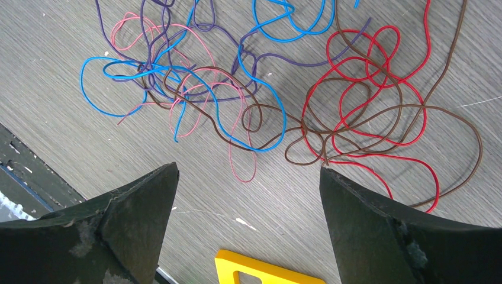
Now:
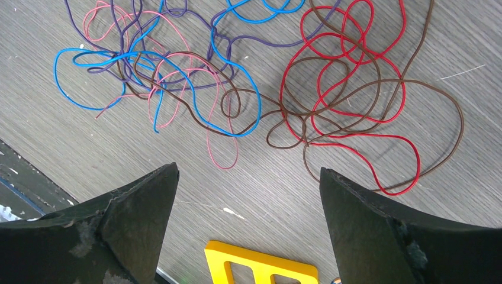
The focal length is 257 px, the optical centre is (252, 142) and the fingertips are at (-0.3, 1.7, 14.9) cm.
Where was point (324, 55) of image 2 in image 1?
[347, 77]
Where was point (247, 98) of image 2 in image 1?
[268, 114]
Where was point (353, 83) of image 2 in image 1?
[374, 105]
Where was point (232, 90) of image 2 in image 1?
[255, 105]
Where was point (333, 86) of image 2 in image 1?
[354, 107]
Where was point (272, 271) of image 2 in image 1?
[280, 282]
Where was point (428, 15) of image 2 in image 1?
[453, 44]
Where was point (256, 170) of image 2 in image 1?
[272, 183]
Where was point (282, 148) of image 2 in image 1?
[299, 164]
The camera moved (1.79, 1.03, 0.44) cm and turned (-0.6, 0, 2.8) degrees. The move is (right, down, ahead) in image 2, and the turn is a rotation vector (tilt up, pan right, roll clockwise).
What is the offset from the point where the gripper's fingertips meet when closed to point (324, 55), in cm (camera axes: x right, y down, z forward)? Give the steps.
In image 1: (347, 77)
Lens distortion: small
Without the rotation = (347, 77) rotated by (0.6, 0, -2.8) degrees = (344, 70)
Disparity in x = 344 - 324 = 20 px
Pixels from centre = 344 - 252 = 92 px
Depth = (focal length · move right - pixels from centre · move ahead) / disparity = (257 · 1.79 - 92 · 0.44) / 20 = (460.03 - 40.48) / 20 = 419.55 / 20 = 21.0 cm
Right of the camera = (x - centre x) · depth / focal length = (324 - 252) · 21.0 / 257 = 5.9 cm
Down from the camera = (y - centre y) · depth / focal length = (55 - 142) · 21.0 / 257 = -7.1 cm
Offset = (right, down, depth) - fingertips = (5.9, -7.1, 21.0) - (-0.3, 1.7, 14.9) = (6.2, -8.8, 6.1) cm
Would the fingertips close on that exact spot? no
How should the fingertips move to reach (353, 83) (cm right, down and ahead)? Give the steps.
In image 1: (374, 105)
Lens distortion: small
Without the rotation = (374, 105) rotated by (0.6, 0, -2.8) degrees = (372, 96)
Disparity in x = 372 - 353 = 19 px
Pixels from centre = 372 - 252 = 120 px
Depth = (focal length · move right - pixels from centre · move ahead) / disparity = (257 · 1.79 - 120 · 0.44) / 19 = (460.03 - 52.8) / 19 = 407.23 / 19 = 21.4 cm
Right of the camera = (x - centre x) · depth / focal length = (353 - 252) · 21.4 / 257 = 8.4 cm
Down from the camera = (y - centre y) · depth / focal length = (83 - 142) · 21.4 / 257 = -4.9 cm
Offset = (right, down, depth) - fingertips = (8.4, -4.9, 21.4) - (-0.3, 1.7, 14.9) = (8.7, -6.6, 6.5) cm
Would the fingertips close on that exact spot? no
